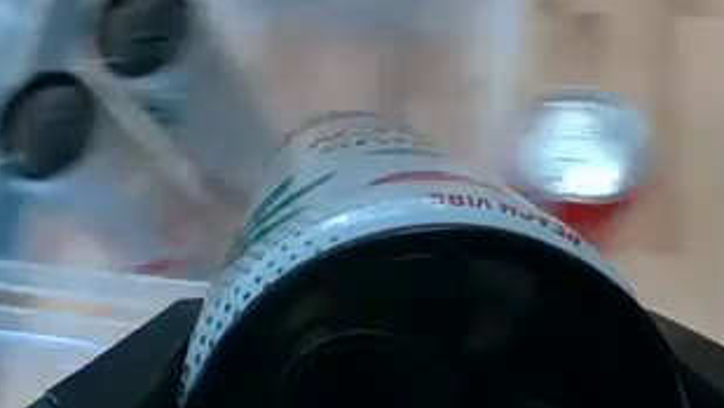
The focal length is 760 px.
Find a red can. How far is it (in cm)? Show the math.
Location: (584, 146)
Edges: (530, 119), (636, 189)
Size in pixels = √((636 - 530)² + (189 - 119)²) = 127 px
Actual size ≈ 5.2 cm
Distance = focal length × actual size / size in pixels = 760 × 5.2 / 127 = 31.1 cm
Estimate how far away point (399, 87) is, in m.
0.484
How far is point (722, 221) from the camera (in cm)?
41.7
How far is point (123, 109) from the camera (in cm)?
33.1
